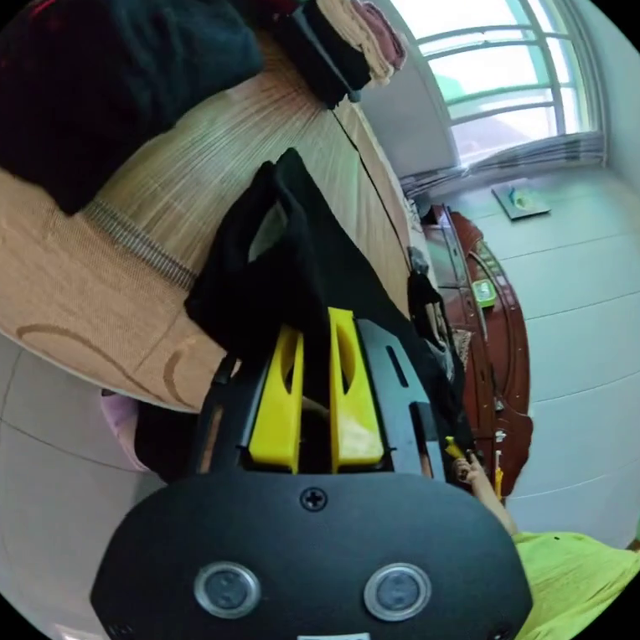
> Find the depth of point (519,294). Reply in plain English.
1.68 m, roughly.
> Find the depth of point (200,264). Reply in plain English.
0.19 m, roughly.
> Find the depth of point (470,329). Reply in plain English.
1.54 m, roughly.
